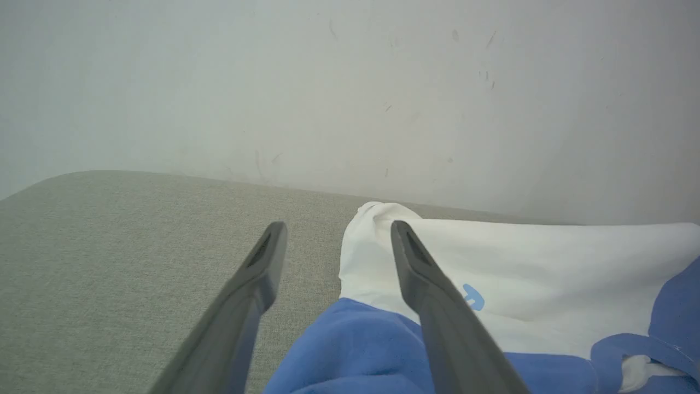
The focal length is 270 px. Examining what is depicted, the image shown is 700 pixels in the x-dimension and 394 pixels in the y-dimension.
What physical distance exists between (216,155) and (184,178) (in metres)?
0.146

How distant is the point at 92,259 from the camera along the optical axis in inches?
9.34

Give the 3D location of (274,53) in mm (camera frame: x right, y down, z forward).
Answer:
(-122, -237, 457)

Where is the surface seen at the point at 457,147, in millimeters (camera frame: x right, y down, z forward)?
(229, -93, 557)

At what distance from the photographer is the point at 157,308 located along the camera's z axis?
0.666 feet

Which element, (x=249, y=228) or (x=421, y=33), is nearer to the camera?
(x=249, y=228)

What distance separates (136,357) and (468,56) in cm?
57.8

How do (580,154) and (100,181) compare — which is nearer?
(100,181)

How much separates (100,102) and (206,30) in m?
0.249

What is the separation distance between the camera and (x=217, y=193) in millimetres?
377

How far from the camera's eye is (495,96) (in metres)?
0.507

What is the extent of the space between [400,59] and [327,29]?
134 mm

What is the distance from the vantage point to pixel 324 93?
49.3 centimetres

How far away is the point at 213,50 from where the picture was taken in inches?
17.75

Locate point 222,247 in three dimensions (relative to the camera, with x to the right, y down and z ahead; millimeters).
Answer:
(-124, 55, 273)

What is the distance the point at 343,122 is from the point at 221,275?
36.7 cm

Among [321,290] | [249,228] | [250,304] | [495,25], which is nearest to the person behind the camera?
[250,304]

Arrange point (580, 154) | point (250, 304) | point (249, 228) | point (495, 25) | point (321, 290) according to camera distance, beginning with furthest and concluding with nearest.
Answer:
point (580, 154), point (495, 25), point (249, 228), point (321, 290), point (250, 304)

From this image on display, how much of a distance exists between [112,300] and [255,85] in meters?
0.392

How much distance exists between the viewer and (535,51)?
0.468 meters

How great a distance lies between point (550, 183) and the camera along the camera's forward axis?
0.611 m

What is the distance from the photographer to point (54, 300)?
0.197 m

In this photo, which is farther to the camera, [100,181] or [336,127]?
[336,127]
